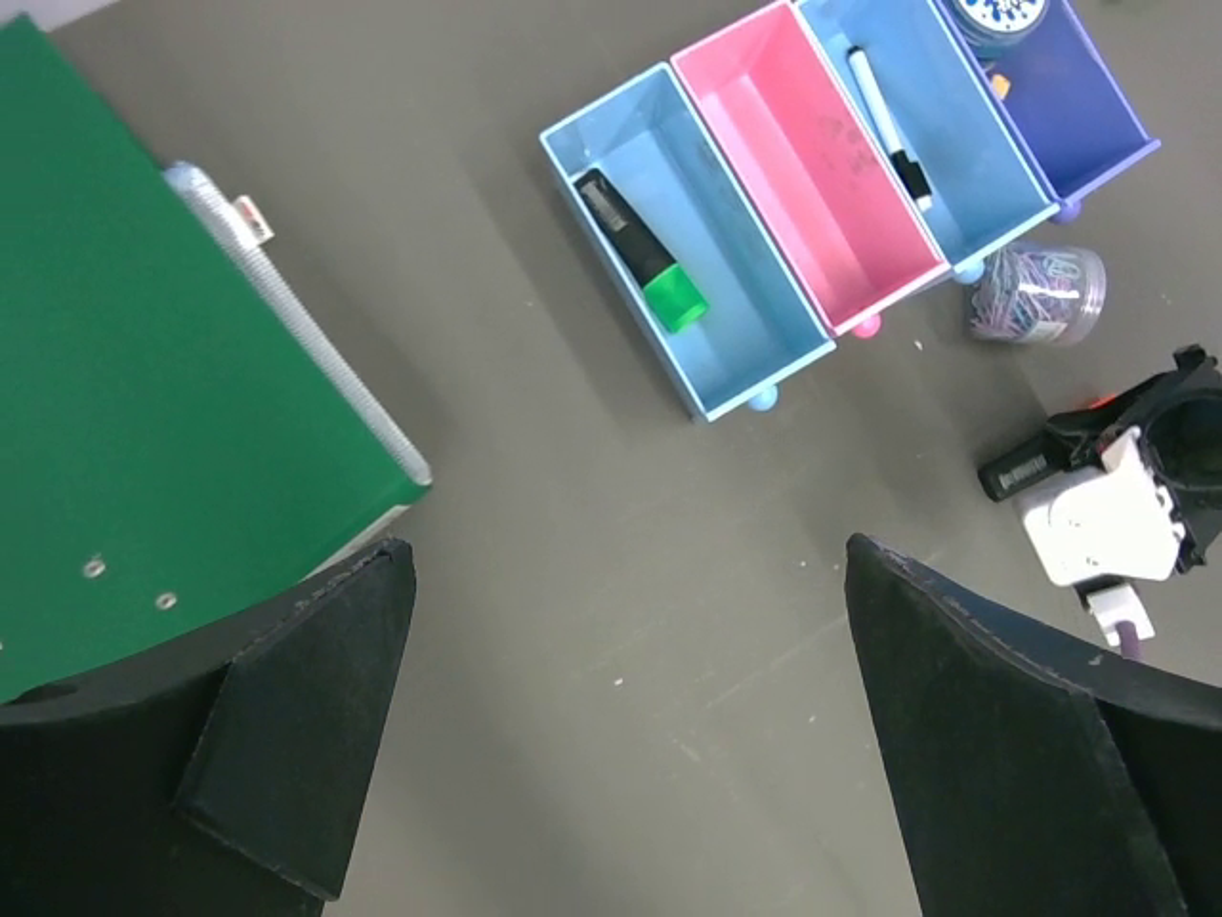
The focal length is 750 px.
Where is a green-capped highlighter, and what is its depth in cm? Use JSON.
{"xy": [676, 304], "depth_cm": 42.6}
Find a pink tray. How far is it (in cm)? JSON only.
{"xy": [833, 205], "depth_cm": 45.5}
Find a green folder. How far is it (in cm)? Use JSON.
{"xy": [188, 467], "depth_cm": 33.6}
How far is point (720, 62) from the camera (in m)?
0.418
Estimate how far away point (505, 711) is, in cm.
42.3
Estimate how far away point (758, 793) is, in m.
0.441
